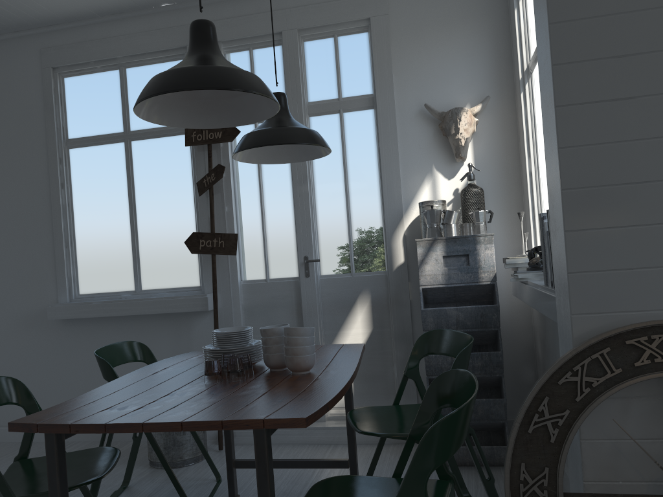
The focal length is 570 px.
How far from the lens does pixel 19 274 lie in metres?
5.18

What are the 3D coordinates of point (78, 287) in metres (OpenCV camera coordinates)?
(-2.26, 0.26, 5.13)

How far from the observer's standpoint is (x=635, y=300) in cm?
199

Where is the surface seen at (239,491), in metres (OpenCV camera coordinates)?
(-0.59, 1.48, 3.64)

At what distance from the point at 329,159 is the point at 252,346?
227cm

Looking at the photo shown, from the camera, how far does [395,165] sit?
448 cm

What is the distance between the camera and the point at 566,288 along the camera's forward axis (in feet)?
6.82

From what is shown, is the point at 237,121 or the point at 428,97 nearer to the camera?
the point at 237,121

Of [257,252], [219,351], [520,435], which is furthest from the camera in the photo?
[257,252]

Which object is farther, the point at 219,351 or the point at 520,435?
the point at 219,351

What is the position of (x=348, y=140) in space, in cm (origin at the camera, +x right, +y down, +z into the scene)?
(14, -95, 463)

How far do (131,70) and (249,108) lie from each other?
106 inches

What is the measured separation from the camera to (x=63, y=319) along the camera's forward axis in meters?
5.09

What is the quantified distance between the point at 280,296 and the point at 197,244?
2.60 feet

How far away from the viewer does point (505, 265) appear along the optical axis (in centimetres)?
360

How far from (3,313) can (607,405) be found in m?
5.08

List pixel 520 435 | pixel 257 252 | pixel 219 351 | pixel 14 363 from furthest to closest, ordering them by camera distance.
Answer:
pixel 14 363
pixel 257 252
pixel 219 351
pixel 520 435

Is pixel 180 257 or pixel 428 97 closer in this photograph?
pixel 428 97

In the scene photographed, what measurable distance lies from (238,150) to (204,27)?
42.2 inches

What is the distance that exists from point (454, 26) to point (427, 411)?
3.29m

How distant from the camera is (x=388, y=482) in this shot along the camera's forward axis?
2144 millimetres

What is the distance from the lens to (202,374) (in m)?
2.74

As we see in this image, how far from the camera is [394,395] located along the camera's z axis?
4558 millimetres
